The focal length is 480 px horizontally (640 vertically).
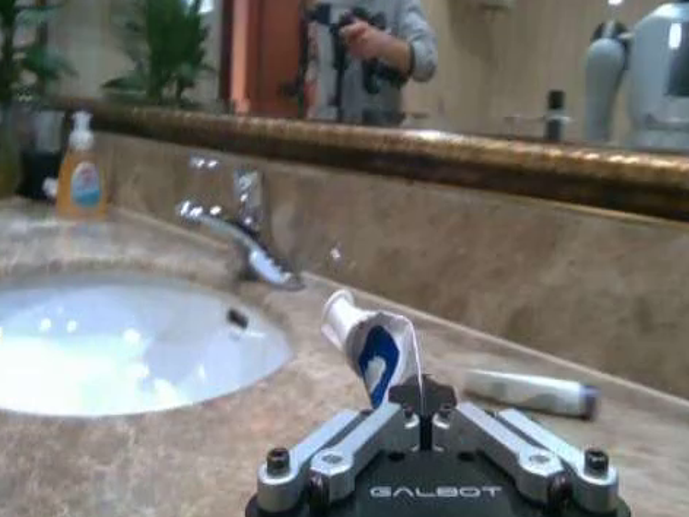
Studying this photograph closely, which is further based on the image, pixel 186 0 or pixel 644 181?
pixel 186 0

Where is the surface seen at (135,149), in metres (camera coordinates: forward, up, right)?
(1.075, 0.178, -0.451)

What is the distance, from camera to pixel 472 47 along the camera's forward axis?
8.088 ft

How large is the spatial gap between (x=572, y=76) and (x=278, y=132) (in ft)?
6.223

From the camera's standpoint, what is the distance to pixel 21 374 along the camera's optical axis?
1.547ft

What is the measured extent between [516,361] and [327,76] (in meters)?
1.275

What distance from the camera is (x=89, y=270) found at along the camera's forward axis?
2.436 ft

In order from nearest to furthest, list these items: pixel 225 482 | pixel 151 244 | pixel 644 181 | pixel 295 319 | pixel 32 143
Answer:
pixel 225 482
pixel 644 181
pixel 295 319
pixel 151 244
pixel 32 143

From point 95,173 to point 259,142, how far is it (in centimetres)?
44.5

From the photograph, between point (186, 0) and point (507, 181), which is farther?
point (186, 0)

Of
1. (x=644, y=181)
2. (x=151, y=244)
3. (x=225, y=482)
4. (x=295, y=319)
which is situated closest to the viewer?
(x=225, y=482)

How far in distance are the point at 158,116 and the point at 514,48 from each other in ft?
6.378

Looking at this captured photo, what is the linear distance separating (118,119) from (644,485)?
3.680 feet

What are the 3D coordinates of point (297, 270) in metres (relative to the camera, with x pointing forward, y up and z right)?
(0.752, -0.014, -0.072)

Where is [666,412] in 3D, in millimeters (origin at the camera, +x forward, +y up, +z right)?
(405, -106, 294)

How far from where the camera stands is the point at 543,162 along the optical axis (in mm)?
499

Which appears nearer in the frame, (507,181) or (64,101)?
(507,181)

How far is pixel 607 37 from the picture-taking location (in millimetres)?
1203

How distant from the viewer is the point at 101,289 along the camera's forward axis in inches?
27.72

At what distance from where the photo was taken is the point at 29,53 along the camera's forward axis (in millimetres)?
1076

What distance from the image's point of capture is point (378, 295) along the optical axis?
0.653 meters

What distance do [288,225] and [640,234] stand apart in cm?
50.0

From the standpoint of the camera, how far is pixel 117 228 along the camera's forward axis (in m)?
0.924
